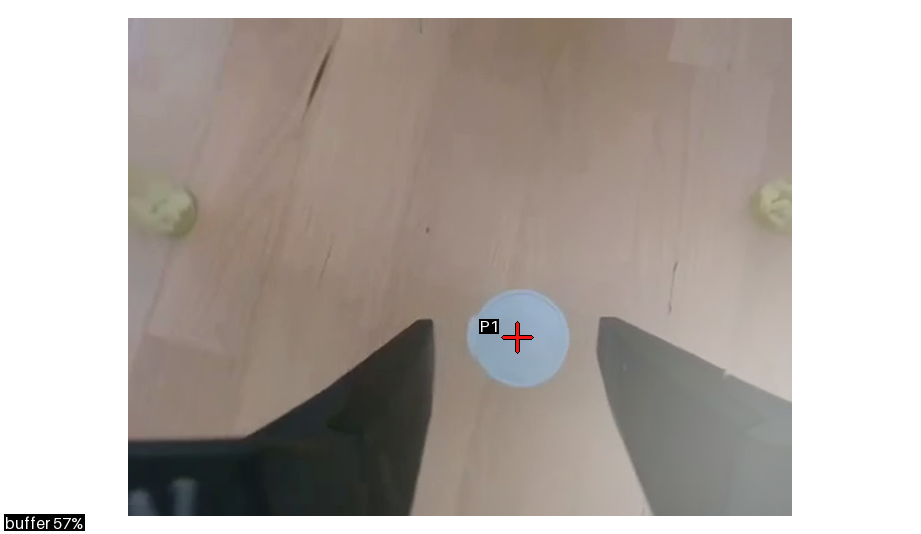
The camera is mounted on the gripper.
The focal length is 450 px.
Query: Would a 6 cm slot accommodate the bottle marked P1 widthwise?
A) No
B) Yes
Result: B
